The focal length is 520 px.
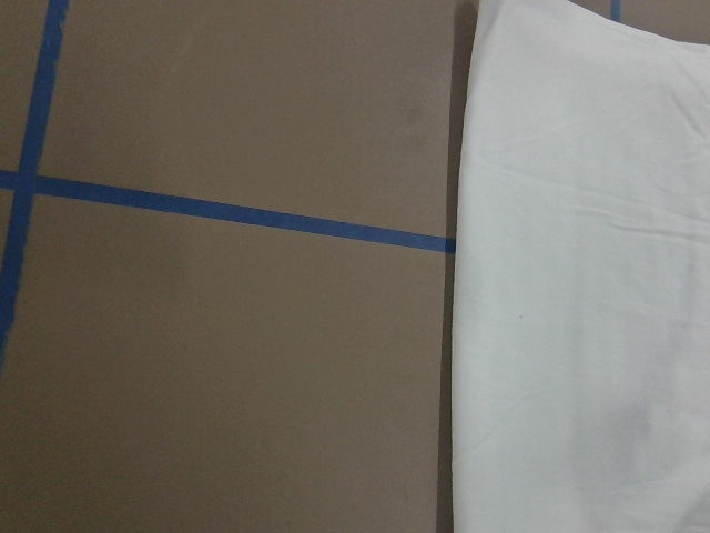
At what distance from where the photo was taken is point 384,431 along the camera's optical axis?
324mm

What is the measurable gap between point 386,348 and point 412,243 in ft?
0.232

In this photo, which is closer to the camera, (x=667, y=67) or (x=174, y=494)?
(x=174, y=494)

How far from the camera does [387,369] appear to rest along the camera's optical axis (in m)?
0.329

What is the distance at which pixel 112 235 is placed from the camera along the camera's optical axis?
0.937ft

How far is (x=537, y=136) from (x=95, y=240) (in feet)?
1.002

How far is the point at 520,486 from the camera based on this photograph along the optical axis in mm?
346

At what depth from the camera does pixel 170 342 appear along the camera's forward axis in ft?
0.951

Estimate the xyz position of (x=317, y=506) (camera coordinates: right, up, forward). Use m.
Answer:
(-0.022, -0.141, 0.307)

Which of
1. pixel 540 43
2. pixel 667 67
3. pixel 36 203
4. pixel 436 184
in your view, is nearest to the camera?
pixel 36 203

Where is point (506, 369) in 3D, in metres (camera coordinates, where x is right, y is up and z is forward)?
(0.102, -0.068, 0.350)

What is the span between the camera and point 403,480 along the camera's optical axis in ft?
1.066

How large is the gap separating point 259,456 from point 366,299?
0.372 ft

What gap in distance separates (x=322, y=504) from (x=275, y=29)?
294 millimetres

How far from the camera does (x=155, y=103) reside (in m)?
0.299

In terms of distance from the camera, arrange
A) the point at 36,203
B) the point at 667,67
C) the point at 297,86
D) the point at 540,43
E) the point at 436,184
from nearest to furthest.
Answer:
the point at 36,203
the point at 297,86
the point at 436,184
the point at 540,43
the point at 667,67

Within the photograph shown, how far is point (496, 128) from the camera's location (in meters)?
0.371

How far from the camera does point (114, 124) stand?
291 mm

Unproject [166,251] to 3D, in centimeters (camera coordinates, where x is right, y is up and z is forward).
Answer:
(-10.7, 1.0, 29.4)

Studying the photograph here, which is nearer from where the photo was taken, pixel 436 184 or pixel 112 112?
pixel 112 112

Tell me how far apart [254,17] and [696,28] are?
38.6 cm

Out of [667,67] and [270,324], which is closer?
[270,324]

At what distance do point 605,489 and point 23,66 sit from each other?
0.456 meters
